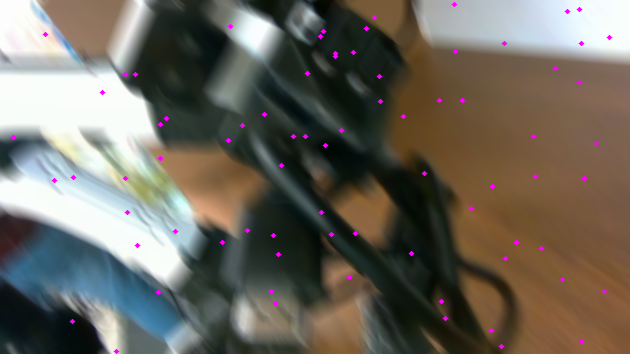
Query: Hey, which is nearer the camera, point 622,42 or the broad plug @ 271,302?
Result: broad plug @ 271,302
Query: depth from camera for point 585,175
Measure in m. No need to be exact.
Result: 0.51
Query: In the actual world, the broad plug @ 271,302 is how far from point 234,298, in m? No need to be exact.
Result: 0.01
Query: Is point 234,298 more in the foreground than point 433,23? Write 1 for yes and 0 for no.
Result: 1
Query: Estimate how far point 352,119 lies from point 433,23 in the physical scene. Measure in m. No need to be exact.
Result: 1.03
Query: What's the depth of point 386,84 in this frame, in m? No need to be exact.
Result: 0.21
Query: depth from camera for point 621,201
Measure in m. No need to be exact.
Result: 0.45
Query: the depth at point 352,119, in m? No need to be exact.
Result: 0.15
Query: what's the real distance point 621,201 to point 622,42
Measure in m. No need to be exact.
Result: 0.37
